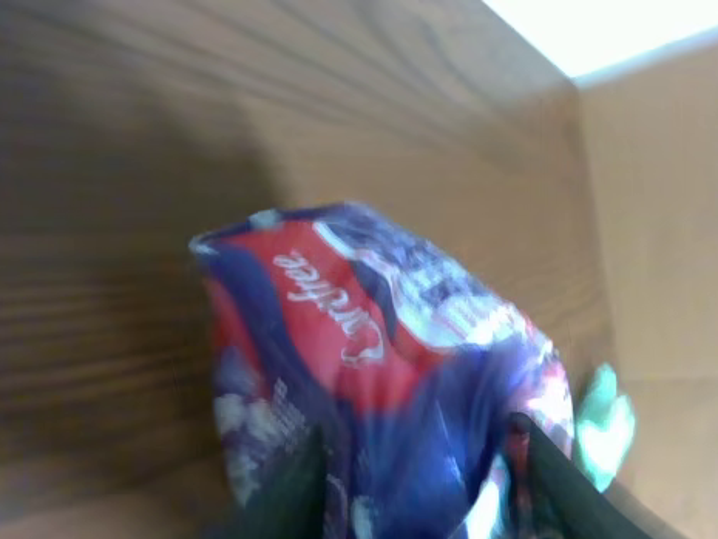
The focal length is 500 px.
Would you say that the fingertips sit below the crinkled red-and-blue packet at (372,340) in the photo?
yes
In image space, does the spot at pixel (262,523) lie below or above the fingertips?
below
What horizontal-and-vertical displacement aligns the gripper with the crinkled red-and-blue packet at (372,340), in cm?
left 0.8 centimetres / up 1.9 centimetres
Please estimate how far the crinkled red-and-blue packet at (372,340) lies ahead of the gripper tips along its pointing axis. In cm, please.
1.2 centimetres
